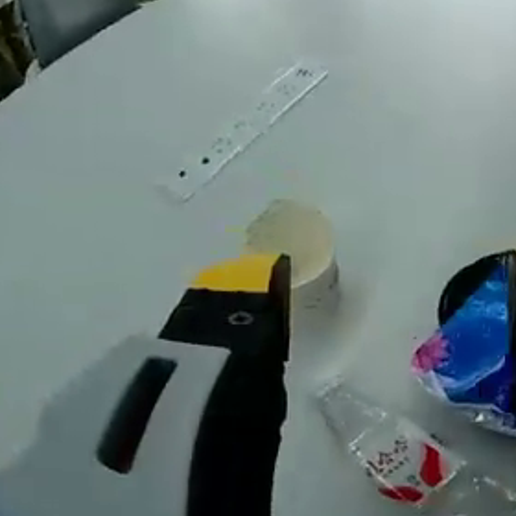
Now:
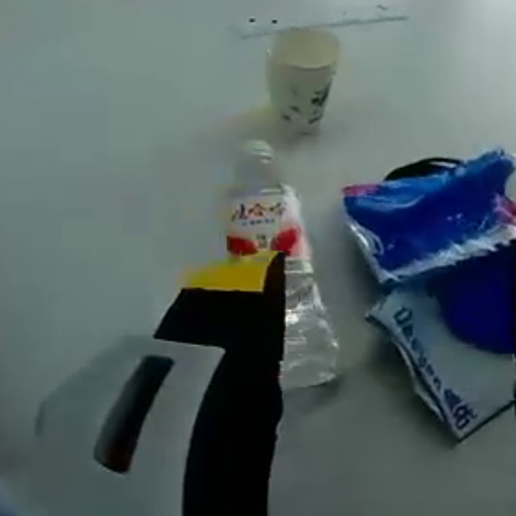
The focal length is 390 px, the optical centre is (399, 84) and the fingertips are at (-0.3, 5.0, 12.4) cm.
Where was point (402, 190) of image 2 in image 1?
[466, 333]
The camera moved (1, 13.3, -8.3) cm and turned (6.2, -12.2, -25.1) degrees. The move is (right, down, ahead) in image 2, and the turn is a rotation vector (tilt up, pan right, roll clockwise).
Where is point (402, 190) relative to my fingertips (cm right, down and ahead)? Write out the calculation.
Match in image 1: (466, 333)
Lens distortion: too large to triangulate
Depth ≈ 26.5 cm
Right of the camera ≈ 0.2 cm
Down from the camera ≈ 7.4 cm
Offset = (right, down, depth) − fingertips = (0.2, 7.4, 26.5) − (-0.3, 5.0, 12.4) = (0.5, 2.4, 14.1) cm
Between the fingers? no
